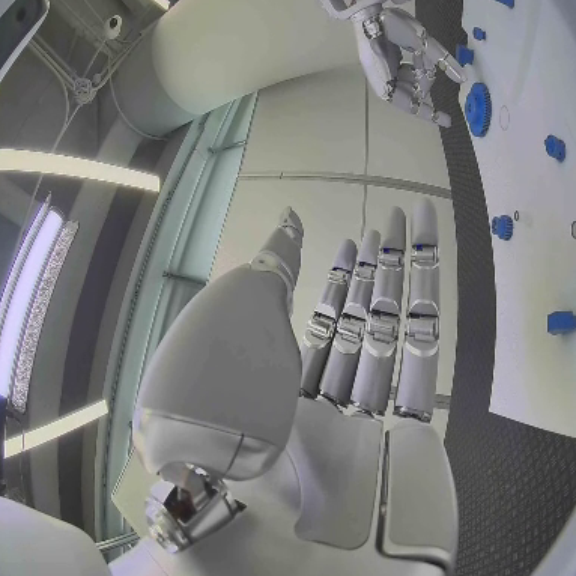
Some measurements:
Pixel (253, 191) is at a depth of 125 cm.
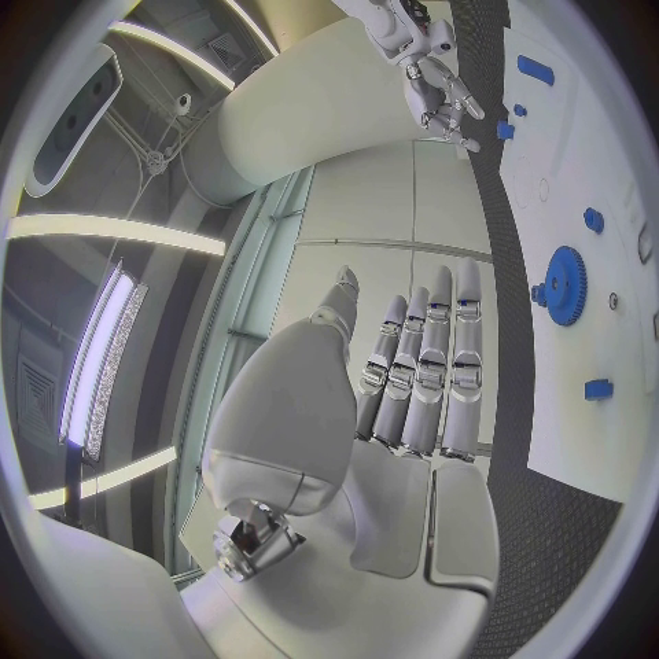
Pixel (444, 168) is at a depth of 102 cm.
